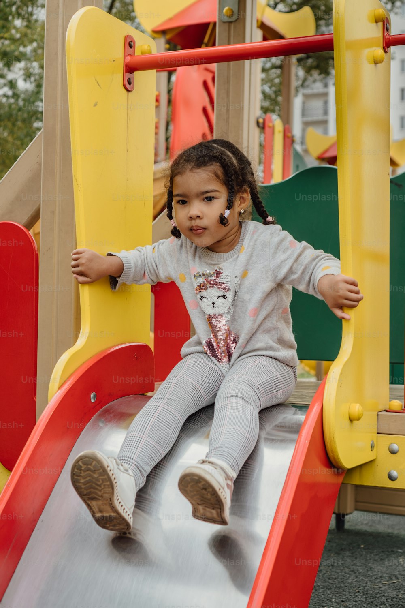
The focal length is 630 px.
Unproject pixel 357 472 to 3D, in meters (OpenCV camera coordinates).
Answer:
(0.40, 0.43, 1.60)

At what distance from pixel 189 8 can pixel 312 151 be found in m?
1.96

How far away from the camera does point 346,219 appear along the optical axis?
1482 mm

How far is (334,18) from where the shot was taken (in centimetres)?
138

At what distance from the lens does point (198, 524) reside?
137 centimetres

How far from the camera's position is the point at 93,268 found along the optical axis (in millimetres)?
1762

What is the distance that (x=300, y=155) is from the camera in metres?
6.23

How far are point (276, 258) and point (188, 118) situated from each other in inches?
144

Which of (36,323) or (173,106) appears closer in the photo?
(36,323)

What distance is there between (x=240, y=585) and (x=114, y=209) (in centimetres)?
113

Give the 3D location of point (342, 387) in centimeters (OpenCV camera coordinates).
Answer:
(32, 19, 143)

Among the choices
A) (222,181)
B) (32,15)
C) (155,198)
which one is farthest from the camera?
(32,15)

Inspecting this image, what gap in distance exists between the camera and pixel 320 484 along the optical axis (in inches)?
55.0

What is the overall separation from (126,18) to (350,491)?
8.45 meters

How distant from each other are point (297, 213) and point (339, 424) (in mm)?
1281

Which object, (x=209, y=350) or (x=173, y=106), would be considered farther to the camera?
(x=173, y=106)

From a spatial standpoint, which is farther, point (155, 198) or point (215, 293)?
point (155, 198)

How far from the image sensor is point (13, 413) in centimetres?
217

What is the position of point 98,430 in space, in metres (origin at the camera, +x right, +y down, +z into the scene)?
(-0.27, 0.33, 1.65)

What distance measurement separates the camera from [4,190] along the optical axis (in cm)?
231

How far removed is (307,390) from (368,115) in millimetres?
1187

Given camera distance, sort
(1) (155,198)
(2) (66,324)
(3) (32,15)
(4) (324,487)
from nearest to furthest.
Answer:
1. (4) (324,487)
2. (2) (66,324)
3. (1) (155,198)
4. (3) (32,15)

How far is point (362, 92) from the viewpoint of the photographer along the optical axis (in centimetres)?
152
